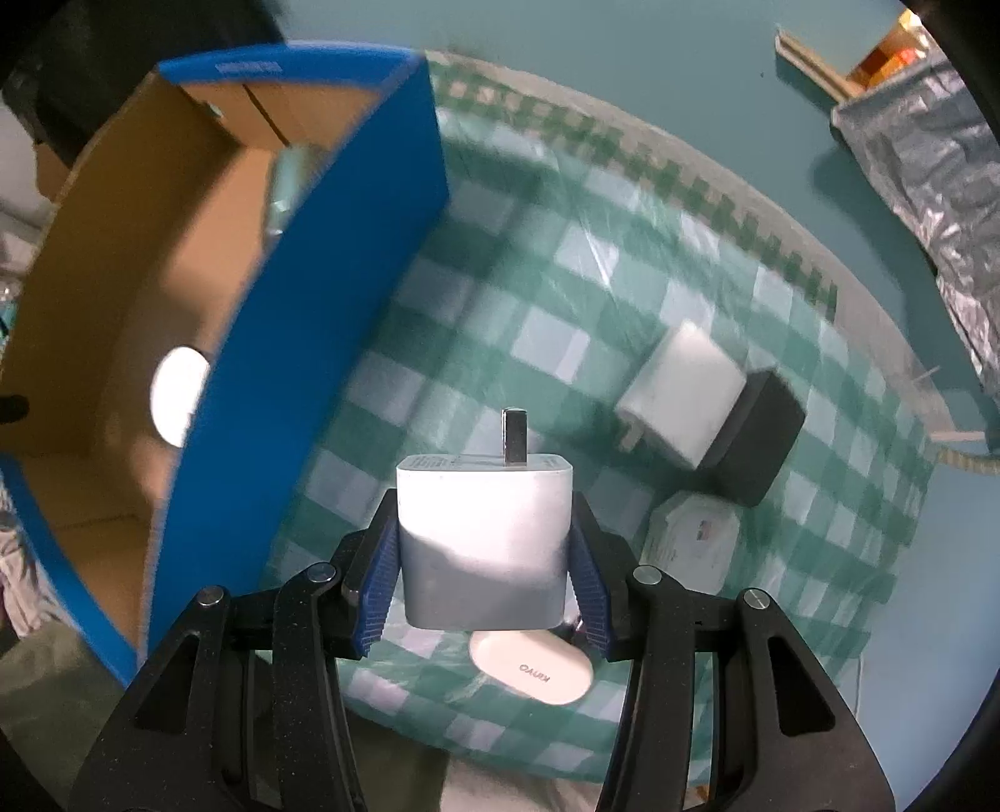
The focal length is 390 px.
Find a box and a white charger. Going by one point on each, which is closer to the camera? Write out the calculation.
Box: pixel (195, 277), depth ≈ 20.7 cm
White charger: pixel (484, 525), depth ≈ 9.7 cm
Comparison: 9.7 < 20.7
Answer: white charger
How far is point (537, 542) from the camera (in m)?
0.10
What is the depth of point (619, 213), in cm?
20.5
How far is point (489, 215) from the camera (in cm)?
20.6
